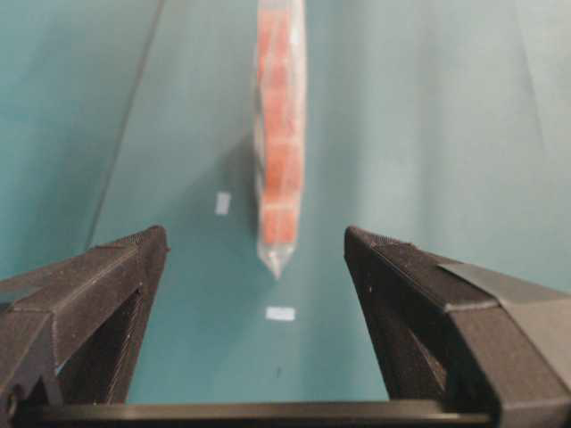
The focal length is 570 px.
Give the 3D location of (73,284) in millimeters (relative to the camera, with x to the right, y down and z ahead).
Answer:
(-34, 13, 96)

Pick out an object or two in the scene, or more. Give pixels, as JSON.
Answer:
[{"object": "bag", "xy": [278, 152]}]

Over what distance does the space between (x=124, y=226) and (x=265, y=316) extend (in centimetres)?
7.7

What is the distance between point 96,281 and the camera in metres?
0.101

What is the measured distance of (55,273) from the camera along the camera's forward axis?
10.2cm

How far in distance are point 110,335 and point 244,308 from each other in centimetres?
12.7

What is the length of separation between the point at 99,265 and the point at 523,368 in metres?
0.075

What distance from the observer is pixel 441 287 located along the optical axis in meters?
0.094

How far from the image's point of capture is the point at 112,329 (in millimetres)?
123

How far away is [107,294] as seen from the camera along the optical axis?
10.6cm

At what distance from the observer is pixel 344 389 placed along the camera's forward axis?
0.228 meters

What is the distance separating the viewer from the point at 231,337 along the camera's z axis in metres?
0.239

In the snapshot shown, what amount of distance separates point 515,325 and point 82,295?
0.067 meters

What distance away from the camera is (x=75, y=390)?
114 mm

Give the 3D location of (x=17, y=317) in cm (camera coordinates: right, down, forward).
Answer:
(-3.7, 1.6, 8.2)
